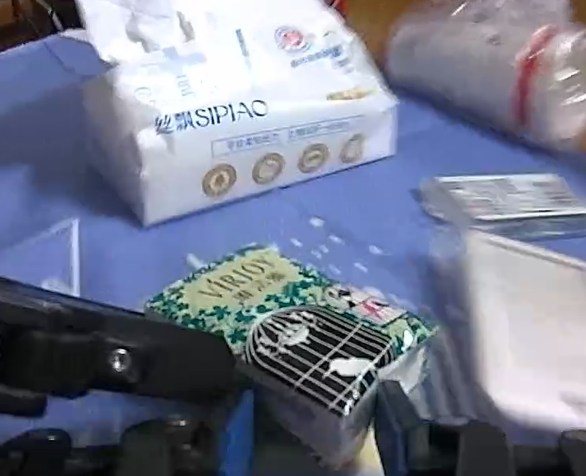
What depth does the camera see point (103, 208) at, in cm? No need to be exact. 28cm
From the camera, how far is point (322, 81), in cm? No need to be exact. 29cm
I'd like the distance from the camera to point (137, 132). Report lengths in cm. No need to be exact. 25cm
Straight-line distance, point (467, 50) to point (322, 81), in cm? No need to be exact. 16cm
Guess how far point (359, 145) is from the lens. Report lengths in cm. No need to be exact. 32cm
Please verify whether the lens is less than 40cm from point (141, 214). yes
